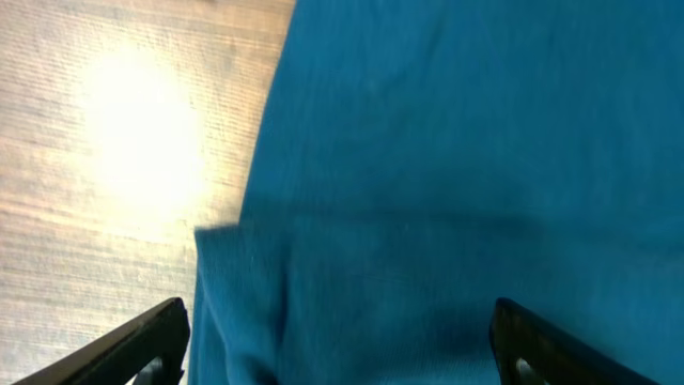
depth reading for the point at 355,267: 0.157 m.
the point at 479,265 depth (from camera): 0.166 m.
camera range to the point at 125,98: 0.156 m.
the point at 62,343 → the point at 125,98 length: 0.112 m.
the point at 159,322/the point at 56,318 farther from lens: The point at 56,318.
